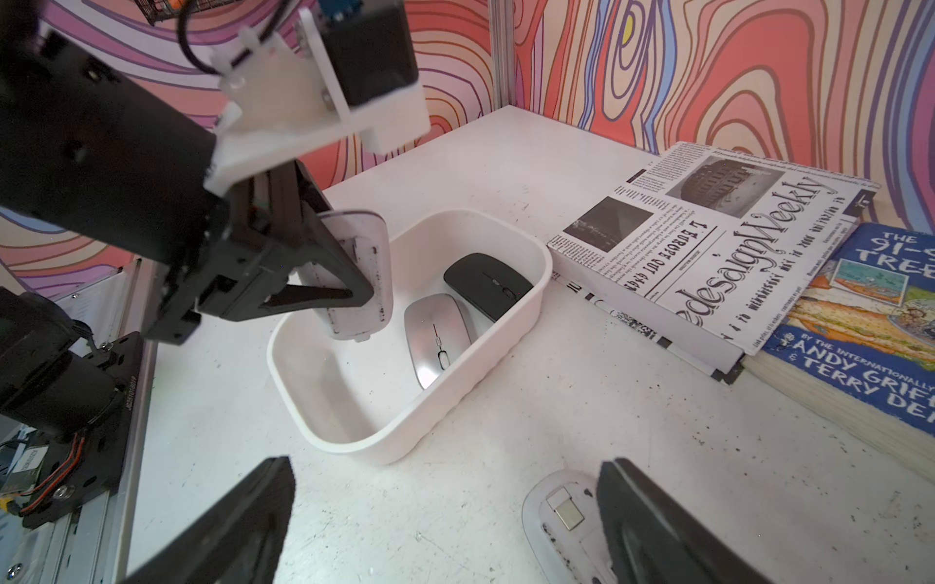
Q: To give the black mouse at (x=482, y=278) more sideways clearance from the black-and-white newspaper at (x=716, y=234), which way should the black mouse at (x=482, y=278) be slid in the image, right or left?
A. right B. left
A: B
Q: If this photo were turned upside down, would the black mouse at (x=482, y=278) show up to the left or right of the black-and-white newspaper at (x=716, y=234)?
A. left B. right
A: B
